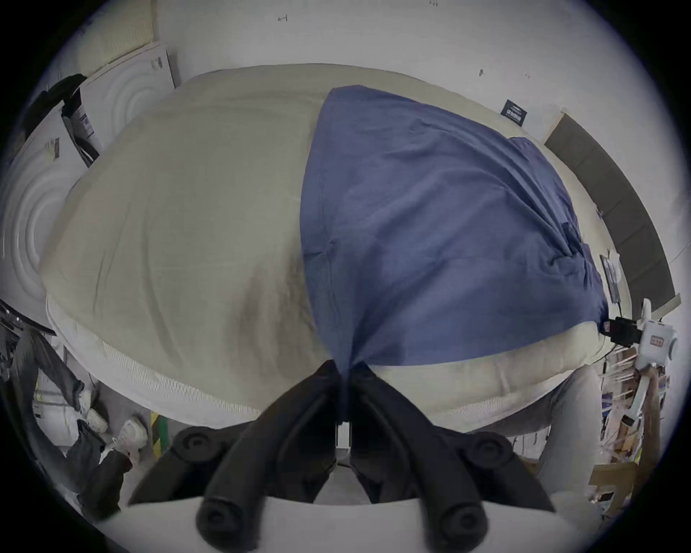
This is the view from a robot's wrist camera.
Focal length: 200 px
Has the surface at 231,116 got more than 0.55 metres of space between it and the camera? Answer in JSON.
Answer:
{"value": false}
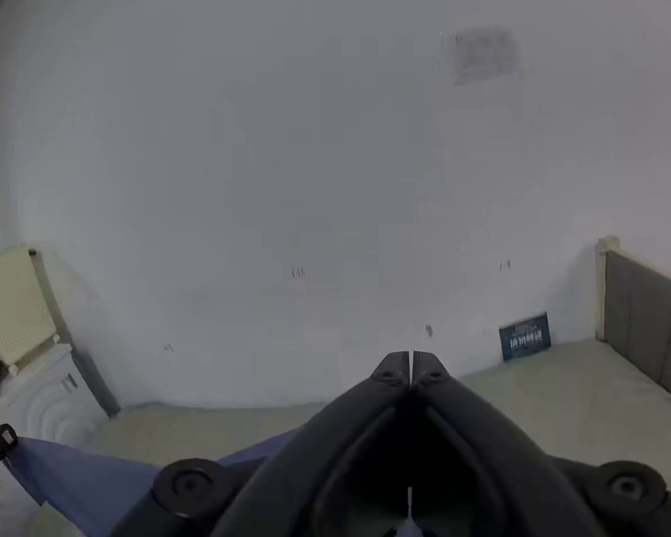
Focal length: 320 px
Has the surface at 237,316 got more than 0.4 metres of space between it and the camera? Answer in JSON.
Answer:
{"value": true}
